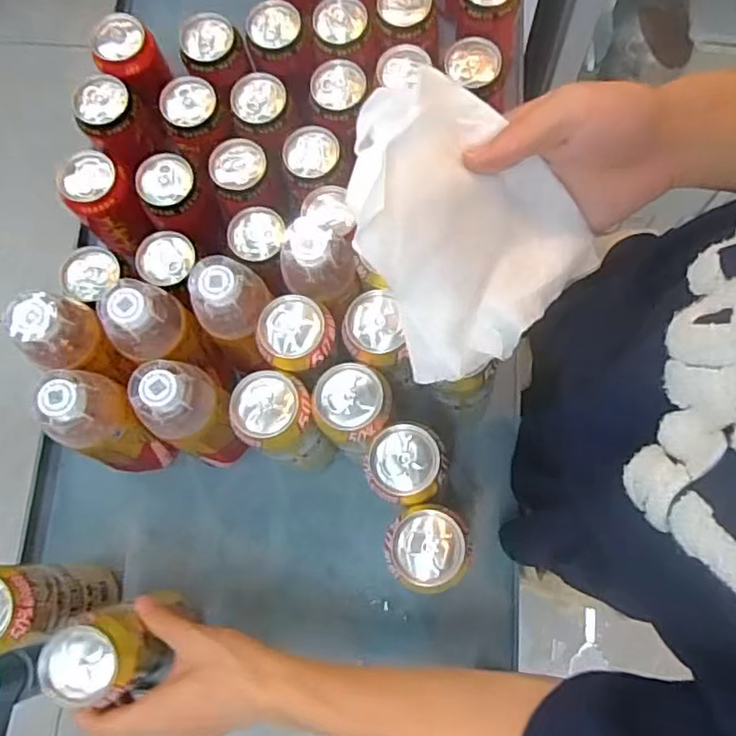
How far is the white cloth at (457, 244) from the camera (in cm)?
35.5
